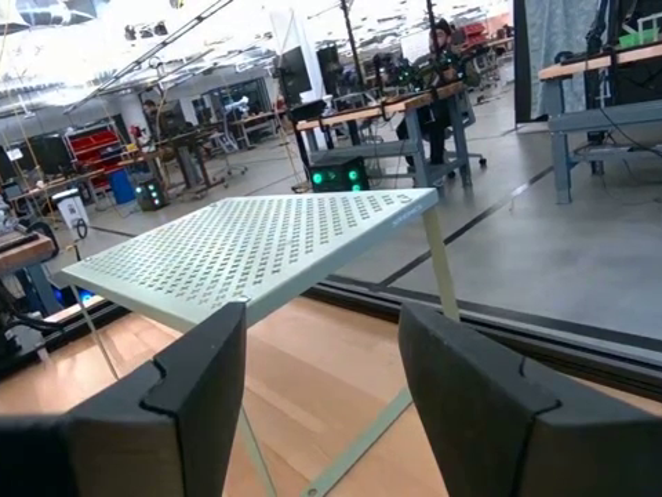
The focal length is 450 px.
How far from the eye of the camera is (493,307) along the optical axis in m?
2.074

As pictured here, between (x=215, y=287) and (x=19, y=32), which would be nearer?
(x=215, y=287)

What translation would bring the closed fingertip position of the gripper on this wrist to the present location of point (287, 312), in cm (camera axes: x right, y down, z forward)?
(-5.7, 6.5, 46.8)

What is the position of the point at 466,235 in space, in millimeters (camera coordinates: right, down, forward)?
(841, -83, 2896)

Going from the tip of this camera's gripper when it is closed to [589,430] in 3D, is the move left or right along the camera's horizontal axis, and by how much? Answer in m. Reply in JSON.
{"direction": "right", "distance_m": 0.030}

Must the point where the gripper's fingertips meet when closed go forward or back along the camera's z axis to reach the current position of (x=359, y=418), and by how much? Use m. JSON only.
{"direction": "forward", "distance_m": 0.258}

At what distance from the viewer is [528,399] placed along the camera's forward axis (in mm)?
65

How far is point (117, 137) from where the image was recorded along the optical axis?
4.393 m

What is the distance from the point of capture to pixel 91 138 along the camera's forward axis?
14.061 feet

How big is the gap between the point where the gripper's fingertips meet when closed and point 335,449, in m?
0.269

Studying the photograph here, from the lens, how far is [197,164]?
15.345 ft

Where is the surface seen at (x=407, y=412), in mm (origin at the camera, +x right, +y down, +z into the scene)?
(60, 130, 363)

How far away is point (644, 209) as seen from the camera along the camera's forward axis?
8.663 feet

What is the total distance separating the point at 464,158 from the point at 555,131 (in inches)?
34.59

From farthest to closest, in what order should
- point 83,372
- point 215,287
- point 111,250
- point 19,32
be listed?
1. point 19,32
2. point 83,372
3. point 111,250
4. point 215,287

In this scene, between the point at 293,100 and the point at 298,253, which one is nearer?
the point at 298,253

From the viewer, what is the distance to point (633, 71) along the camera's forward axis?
260.6 centimetres

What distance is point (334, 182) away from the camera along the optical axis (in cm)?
357.9

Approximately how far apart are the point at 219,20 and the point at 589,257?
3.874m

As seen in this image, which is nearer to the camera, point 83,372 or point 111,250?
point 111,250

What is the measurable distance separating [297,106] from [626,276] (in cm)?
247.2

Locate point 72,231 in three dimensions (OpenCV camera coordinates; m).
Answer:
(-2.587, -0.173, 4.228)

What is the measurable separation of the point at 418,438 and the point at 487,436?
28.6 cm

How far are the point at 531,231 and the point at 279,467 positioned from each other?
2695 millimetres

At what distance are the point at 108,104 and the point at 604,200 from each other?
4.283 m

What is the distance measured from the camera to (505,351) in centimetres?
8.1

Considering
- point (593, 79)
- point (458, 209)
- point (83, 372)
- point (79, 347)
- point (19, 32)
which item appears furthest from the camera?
point (19, 32)
